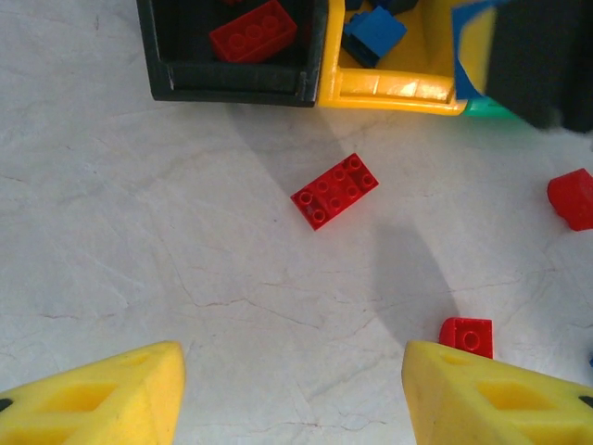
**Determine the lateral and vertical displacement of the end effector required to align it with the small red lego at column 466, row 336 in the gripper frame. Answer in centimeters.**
It's 12.9 cm right and 12.0 cm down in the gripper's frame.

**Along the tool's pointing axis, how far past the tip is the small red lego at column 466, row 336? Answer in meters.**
Something like 0.136 m.

